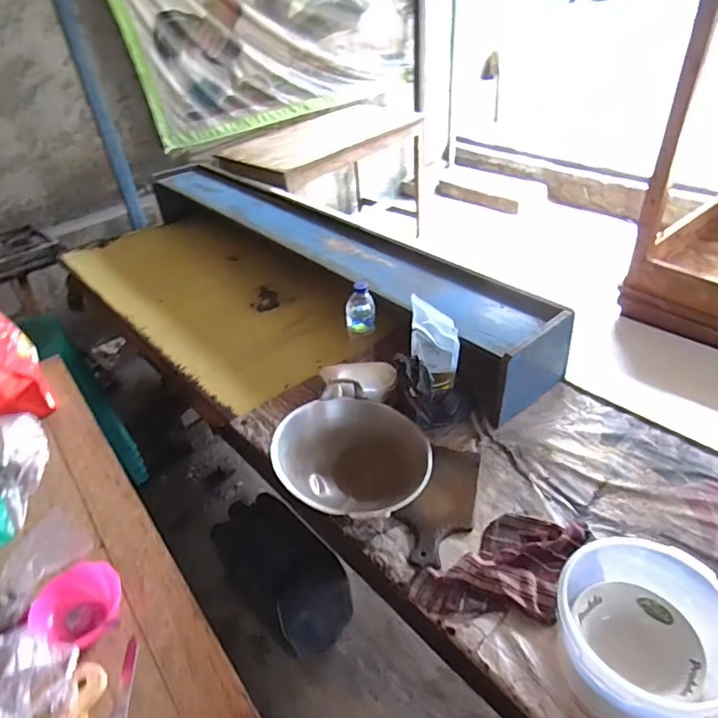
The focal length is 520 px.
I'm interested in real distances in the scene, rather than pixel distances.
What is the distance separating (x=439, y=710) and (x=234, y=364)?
3.432ft

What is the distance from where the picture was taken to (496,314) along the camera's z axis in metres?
1.13

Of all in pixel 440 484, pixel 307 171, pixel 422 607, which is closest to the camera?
pixel 422 607

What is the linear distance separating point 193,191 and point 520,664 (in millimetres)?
1947

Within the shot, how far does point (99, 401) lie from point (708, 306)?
1.88 m

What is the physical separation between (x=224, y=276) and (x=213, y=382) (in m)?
0.58

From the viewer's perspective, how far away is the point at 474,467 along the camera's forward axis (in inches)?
39.39

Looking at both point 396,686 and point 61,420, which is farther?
point 396,686

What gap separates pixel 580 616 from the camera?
0.73 metres

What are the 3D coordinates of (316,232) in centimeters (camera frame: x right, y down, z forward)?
(-12.6, -37.7, 154.4)

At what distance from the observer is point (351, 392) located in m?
1.09

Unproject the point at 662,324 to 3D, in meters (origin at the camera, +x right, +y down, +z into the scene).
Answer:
(0.804, -0.092, 1.367)

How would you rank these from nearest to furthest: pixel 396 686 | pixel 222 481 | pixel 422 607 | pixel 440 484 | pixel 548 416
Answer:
pixel 422 607, pixel 440 484, pixel 548 416, pixel 396 686, pixel 222 481

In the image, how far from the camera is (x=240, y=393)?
1247 millimetres

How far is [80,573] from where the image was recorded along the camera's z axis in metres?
0.83

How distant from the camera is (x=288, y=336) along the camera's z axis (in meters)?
1.42

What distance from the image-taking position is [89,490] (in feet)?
3.32

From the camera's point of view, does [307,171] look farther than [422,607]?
Yes

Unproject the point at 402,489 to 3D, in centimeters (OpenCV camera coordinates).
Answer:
(7.9, 23.4, 92.5)

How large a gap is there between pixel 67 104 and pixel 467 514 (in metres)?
2.53

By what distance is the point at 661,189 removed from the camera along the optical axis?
1.21 metres

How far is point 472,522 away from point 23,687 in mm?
682

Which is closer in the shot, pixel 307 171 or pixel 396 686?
pixel 396 686
